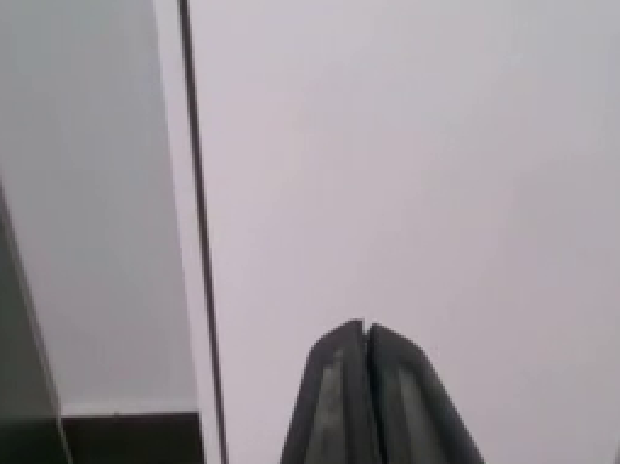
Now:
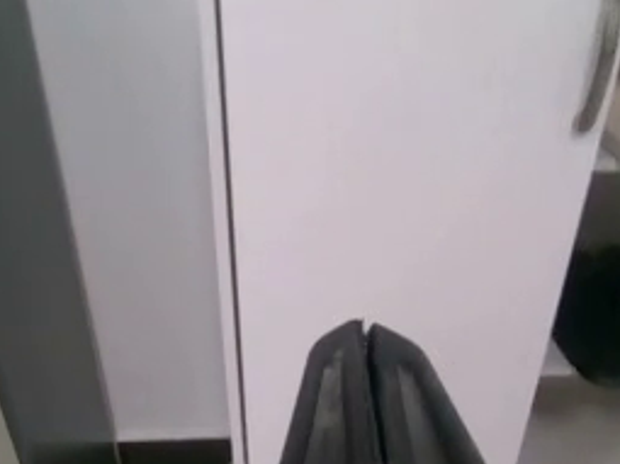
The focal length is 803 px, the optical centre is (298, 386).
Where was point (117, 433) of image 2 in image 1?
[62, 407]
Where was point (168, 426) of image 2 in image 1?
[128, 397]
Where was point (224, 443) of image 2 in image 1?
[197, 420]
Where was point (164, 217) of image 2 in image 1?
[107, 100]
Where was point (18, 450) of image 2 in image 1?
out of view
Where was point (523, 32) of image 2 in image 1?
out of view
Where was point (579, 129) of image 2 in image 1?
out of view
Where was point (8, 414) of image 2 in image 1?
out of view
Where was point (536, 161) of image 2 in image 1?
out of view
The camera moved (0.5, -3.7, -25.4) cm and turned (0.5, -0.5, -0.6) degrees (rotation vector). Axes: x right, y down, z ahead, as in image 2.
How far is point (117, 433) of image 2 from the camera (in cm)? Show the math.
Match in image 1: (62, 407)
Lens distortion: small
Corrected for the turn = (62, 407) rotated by (-0.5, 0.5, 0.6) degrees = (69, 412)
Parallax in x = 69 - 117 = -48 px
Pixels from centre = 69 - 298 = -229 px
Depth = (focal length * move right - pixels from centre * move ahead) / parallax = (803 * 0.5 - (-229) * (-25.4)) / (-48) = (401.5 - 5816.6) / (-48) = -5415.1 / (-48) = 112.8 cm
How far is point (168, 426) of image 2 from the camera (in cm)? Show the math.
Match in image 1: (128, 397)
Lens distortion: small
Corrected for the turn = (128, 397) rotated by (-0.5, 0.5, 0.6) degrees = (135, 402)
Parallax in x = 135 - 168 = -33 px
Pixels from centre = 135 - 298 = -163 px
Depth = (focal length * move right - pixels from centre * move ahead) / parallax = (803 * 0.5 - (-163) * (-25.4)) / (-33) = (401.5 - 4140.2) / (-33) = -3738.7 / (-33) = 113.3 cm
